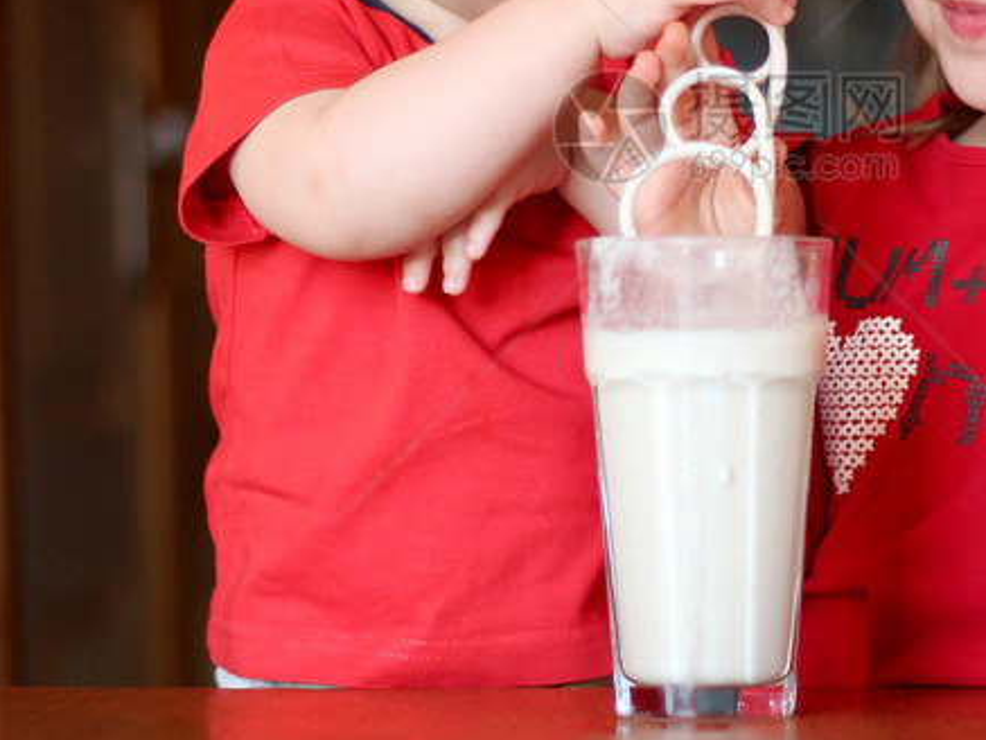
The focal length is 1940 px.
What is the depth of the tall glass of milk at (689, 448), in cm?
72.2
